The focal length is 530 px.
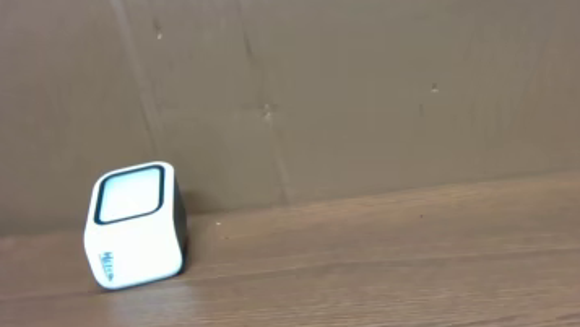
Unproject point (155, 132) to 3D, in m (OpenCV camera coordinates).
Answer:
(-0.161, -0.036, 0.665)

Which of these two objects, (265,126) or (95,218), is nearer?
(95,218)

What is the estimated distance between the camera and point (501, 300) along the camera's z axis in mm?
388

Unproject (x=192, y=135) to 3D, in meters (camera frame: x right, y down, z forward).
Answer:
(-0.115, -0.032, 0.655)

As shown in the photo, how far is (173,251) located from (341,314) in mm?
199

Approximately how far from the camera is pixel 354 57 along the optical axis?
1.897 feet

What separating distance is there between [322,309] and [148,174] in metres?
0.27

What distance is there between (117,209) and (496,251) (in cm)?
37.7

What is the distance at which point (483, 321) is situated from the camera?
37.0cm

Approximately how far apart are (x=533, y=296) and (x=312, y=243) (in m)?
0.23

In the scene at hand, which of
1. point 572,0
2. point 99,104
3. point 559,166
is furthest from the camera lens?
point 99,104

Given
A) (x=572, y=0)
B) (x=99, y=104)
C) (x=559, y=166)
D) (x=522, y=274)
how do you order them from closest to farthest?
(x=522, y=274) < (x=572, y=0) < (x=559, y=166) < (x=99, y=104)

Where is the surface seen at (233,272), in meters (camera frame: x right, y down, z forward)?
(-0.056, 0.109, 0.527)

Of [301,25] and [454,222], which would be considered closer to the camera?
[454,222]

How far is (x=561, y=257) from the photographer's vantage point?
42.0 centimetres

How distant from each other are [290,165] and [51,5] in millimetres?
320

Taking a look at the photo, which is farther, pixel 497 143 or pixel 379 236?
pixel 497 143

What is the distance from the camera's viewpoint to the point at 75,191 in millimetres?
724

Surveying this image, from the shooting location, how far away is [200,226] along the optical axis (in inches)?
25.65

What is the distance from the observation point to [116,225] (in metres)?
0.54

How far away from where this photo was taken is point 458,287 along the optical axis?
0.42 m

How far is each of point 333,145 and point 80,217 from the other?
365 mm

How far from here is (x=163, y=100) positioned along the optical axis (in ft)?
2.12
